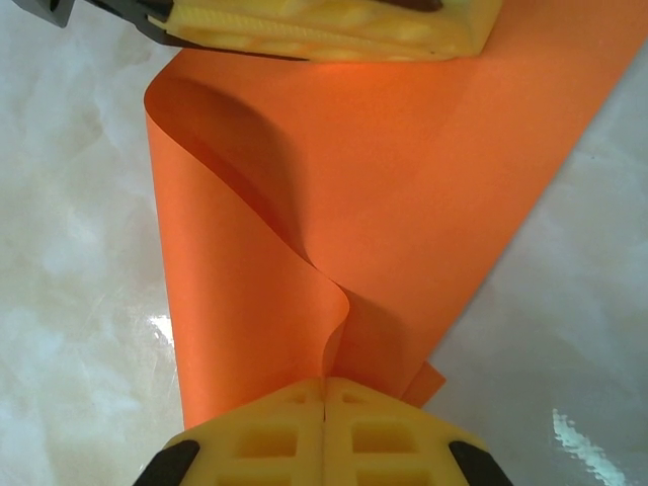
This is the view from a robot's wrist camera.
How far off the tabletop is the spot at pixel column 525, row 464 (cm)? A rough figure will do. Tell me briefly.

Its height is 0 cm.

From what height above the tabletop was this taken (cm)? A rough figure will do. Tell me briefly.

It's 9 cm up.

